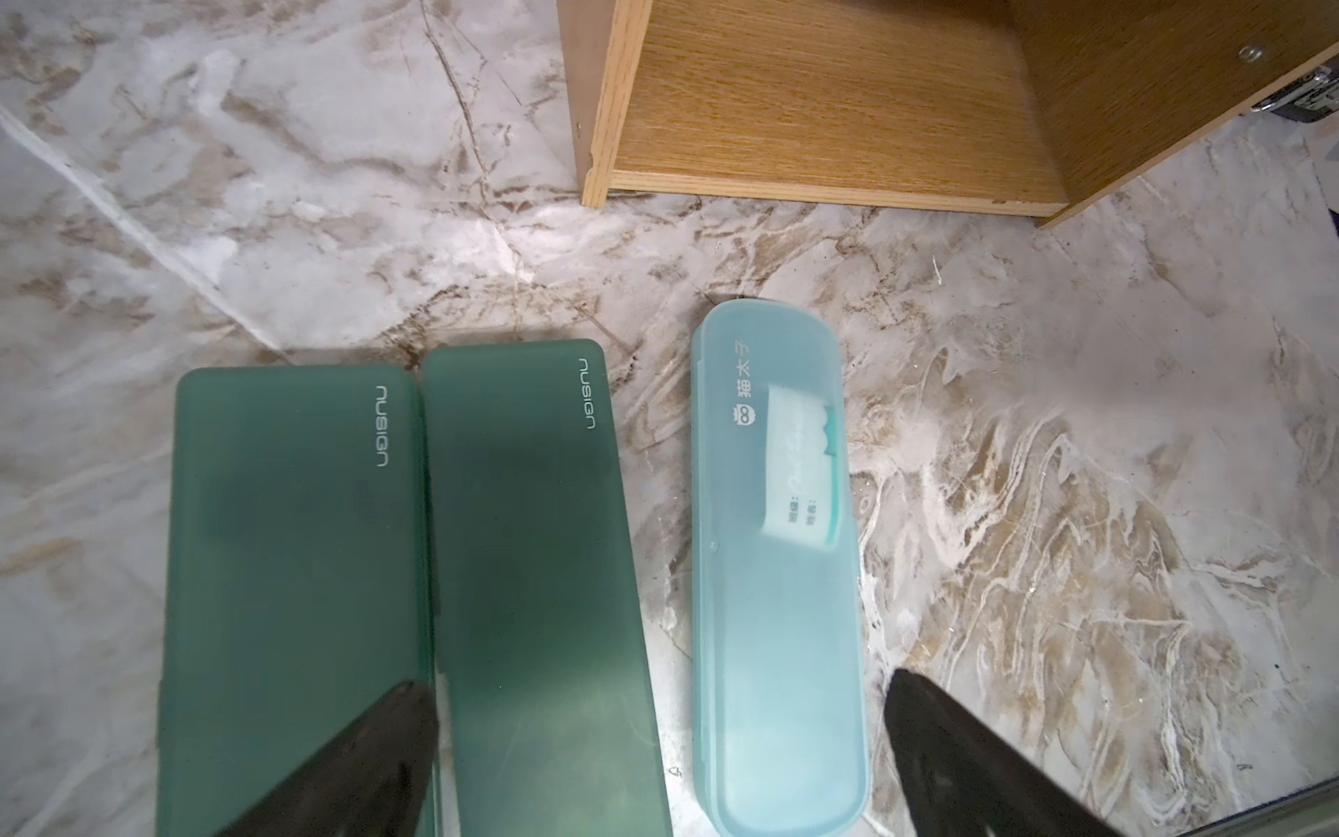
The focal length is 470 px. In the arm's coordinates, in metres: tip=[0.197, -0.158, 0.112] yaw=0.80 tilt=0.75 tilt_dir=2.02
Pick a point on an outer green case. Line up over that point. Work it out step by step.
Outer green case: pixel (541, 649)
Going straight down, the gripper lands at: (595, 635)
Gap right in the picture ≈ -0.019 m
Gap up in the picture ≈ -0.003 m
Picture right, in the arm's axes = (cos(yaw), sin(yaw)) = (cos(0.80), sin(0.80)) = (0.697, 0.717)
Picture up, in the arm's axes = (-sin(yaw), cos(yaw)) = (-0.717, 0.697)
Move = gap right × picture right + gap up × picture up = -0.019 × (0.697, 0.717) + (-0.003) × (-0.717, 0.697) = (-0.011, -0.016) m
New position = tip + move = (0.197, -0.158) + (-0.011, -0.016) = (0.186, -0.174) m
Length of the move = √((-0.011)² + (-0.016)²) = 0.019 m
Lined up before moving (within 0.02 m)? 0.019 < 0.02, so yes
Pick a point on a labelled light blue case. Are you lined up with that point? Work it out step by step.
Labelled light blue case: pixel (778, 684)
Going straight down, the gripper lands at: (595, 635)
Gap right in the picture ≈ 0.077 m
Gap up in the picture ≈ -0.023 m
Picture right, in the arm's axes = (cos(yaw), sin(yaw)) = (cos(0.80), sin(0.80)) = (0.697, 0.717)
Picture up, in the arm's axes = (-sin(yaw), cos(yaw)) = (-0.717, 0.697)
Move = gap right × picture right + gap up × picture up = 0.077 × (0.697, 0.717) + (-0.023) × (-0.717, 0.697) = (0.070, 0.039) m
New position = tip + move = (0.197, -0.158) + (0.070, 0.039) = (0.267, -0.119) m
Length of the move = √(0.070² + 0.039²) = 0.080 m
Lined up (within 0.02 m)? 0.080 ≥ 0.02, so no
